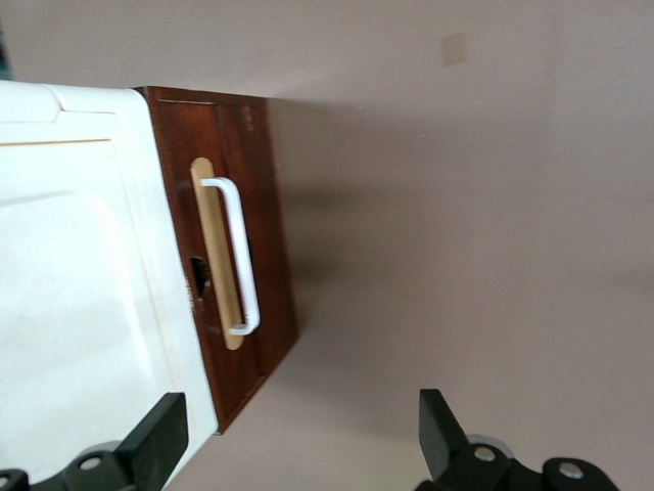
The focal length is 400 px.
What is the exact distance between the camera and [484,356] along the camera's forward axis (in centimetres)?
51.2

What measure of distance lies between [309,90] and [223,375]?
346mm

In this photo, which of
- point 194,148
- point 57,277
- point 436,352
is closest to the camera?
point 57,277

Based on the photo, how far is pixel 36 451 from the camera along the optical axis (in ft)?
0.835

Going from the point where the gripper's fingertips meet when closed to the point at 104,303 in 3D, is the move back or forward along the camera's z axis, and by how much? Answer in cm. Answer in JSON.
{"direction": "forward", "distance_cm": 12.9}

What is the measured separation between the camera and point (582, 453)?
0.510 metres

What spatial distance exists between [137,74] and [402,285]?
1.541ft

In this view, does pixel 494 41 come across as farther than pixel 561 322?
No

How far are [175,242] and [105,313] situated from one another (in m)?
0.089

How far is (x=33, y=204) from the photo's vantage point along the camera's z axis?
243 millimetres

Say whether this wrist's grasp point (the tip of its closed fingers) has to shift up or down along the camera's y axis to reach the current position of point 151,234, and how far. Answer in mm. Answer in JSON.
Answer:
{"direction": "up", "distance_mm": 66}

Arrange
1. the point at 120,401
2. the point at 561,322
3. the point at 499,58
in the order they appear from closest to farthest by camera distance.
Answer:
the point at 120,401 < the point at 499,58 < the point at 561,322

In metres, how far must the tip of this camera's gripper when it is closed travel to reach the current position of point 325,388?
0.482

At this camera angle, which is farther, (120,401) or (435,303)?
(435,303)

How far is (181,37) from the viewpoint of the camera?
0.514 meters

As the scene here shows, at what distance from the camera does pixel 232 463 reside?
0.755 m

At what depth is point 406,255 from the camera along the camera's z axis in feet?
1.654

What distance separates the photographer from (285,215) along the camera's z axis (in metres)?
0.544

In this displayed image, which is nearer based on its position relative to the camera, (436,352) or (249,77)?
(249,77)

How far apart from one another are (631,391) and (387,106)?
0.440m

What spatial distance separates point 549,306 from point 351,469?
418mm

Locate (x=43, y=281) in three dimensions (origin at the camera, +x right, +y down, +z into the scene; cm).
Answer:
(-18.2, 2.0, 25.0)

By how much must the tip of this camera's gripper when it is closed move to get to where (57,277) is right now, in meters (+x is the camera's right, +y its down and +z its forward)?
(-0.167, -0.035, 0.096)

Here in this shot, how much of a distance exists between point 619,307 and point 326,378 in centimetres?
39.5

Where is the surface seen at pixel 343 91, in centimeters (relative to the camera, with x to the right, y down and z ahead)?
(1.6, -18.8, 46.7)

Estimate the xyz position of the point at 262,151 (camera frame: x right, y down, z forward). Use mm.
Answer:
(-84, -123, 491)

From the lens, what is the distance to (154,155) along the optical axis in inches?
13.21
